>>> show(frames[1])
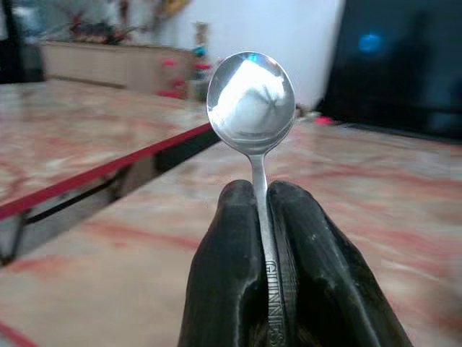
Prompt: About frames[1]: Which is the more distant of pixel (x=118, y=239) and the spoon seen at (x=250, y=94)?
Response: pixel (x=118, y=239)

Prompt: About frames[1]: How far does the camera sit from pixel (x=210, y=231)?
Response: about 2.8 inches

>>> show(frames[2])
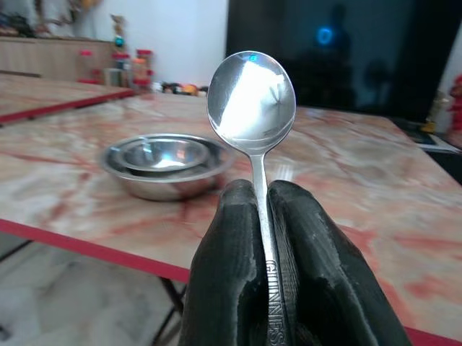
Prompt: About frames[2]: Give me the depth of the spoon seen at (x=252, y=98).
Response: about 5.0 inches

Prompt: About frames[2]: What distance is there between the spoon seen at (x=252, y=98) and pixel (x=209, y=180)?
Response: about 8.2 inches

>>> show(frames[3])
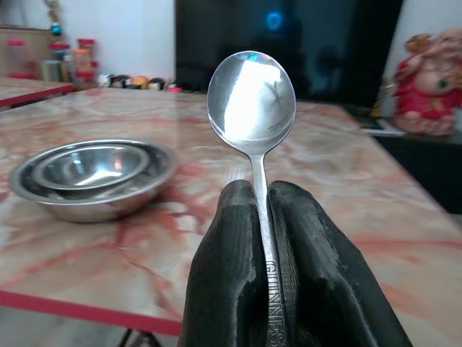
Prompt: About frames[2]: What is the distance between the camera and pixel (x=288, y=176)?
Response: about 17.1 inches

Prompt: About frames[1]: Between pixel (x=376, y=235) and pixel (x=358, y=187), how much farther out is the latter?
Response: about 4.9 inches

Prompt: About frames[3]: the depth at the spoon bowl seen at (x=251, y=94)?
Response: about 5.1 inches

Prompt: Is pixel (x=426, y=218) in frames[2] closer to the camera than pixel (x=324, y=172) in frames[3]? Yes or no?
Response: yes

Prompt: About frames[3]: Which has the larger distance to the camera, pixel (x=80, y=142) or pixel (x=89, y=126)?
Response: pixel (x=89, y=126)

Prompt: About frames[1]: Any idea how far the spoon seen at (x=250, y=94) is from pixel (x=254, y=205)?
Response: about 2.6 inches

